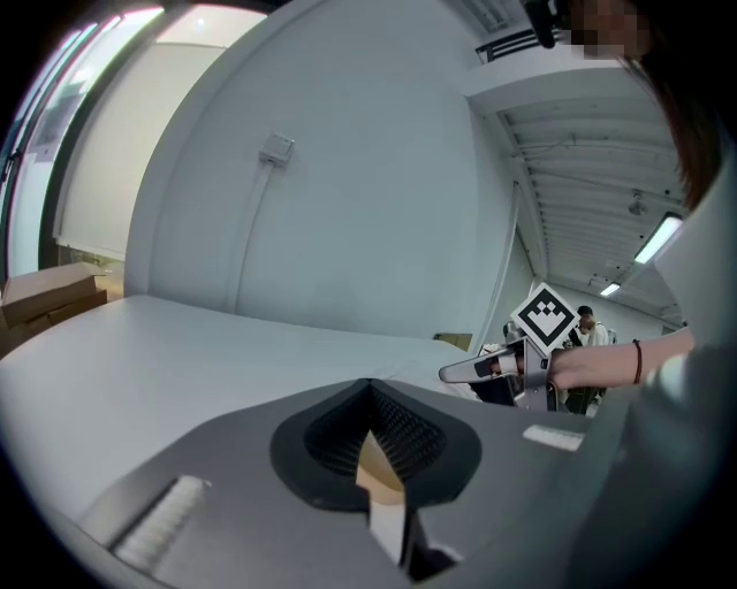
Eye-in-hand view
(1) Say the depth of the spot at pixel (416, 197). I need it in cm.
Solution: approximately 72.3 centimetres
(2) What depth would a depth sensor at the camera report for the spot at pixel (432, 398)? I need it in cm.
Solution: approximately 7.5 centimetres
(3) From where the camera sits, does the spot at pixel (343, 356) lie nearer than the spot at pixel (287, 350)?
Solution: no
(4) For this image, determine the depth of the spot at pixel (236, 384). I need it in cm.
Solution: approximately 22.2 centimetres
